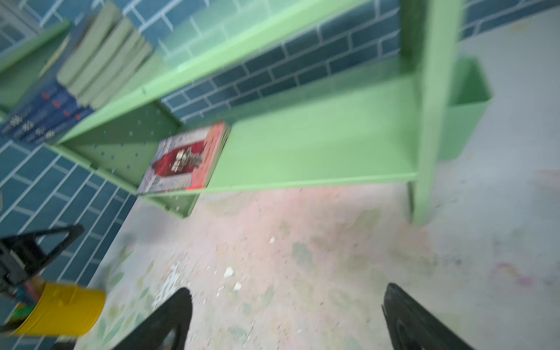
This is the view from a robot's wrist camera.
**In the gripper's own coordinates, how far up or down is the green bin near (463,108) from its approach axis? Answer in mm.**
The gripper's vertical error to the green bin near (463,108), expressed in its own frame, is 57mm up.

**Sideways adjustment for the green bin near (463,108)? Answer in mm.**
I need to move sideways to line up with the green bin near (463,108), and the move is 208mm right.

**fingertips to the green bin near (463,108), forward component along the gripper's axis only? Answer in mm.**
In the pointing direction, the distance still to close between the jaws and the green bin near (463,108) is 174mm.

